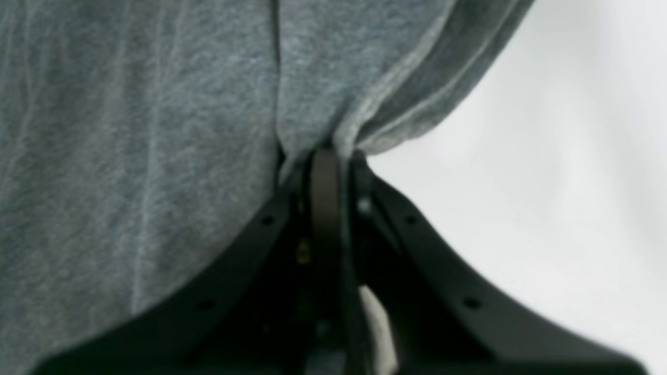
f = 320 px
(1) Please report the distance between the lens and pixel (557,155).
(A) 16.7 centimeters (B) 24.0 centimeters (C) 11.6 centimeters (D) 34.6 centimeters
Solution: A
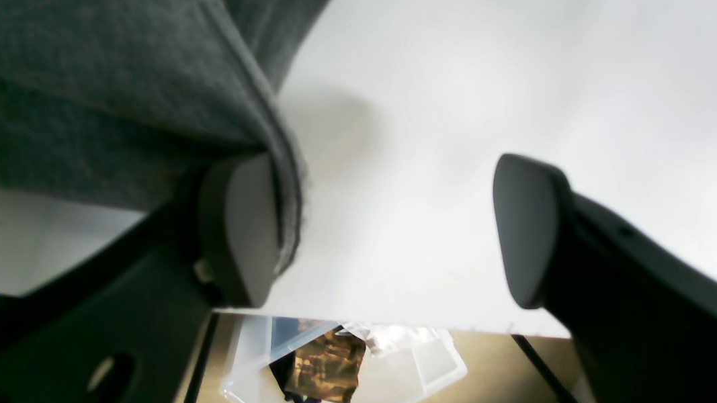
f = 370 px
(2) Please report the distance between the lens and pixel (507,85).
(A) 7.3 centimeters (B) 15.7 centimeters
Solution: B
